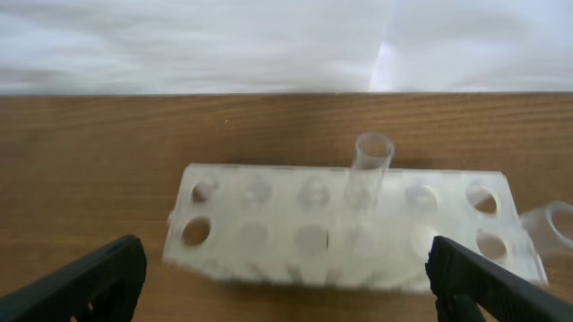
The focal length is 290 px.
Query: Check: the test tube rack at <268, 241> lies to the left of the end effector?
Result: yes
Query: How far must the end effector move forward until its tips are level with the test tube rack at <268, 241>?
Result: approximately 4.0 cm
